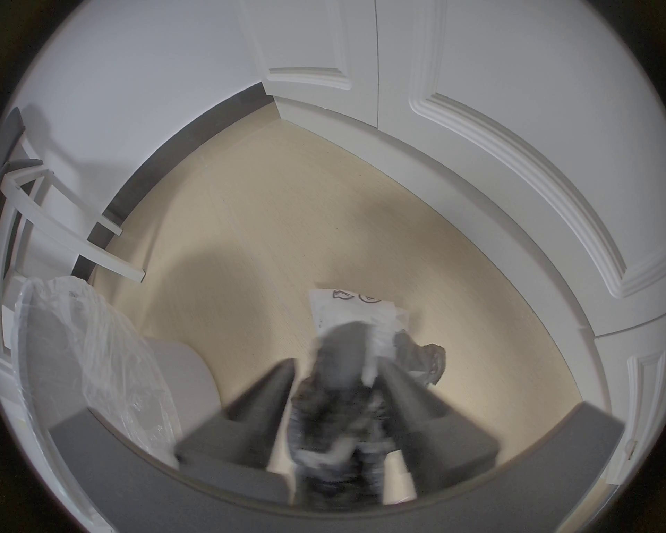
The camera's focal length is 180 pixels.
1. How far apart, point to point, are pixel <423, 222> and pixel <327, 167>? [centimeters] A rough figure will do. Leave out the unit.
21
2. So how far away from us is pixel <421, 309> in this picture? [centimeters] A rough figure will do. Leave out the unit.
21
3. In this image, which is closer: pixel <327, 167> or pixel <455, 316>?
pixel <455, 316>
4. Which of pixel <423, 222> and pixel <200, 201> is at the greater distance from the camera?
pixel <200, 201>
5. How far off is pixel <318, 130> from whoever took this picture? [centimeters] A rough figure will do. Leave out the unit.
35
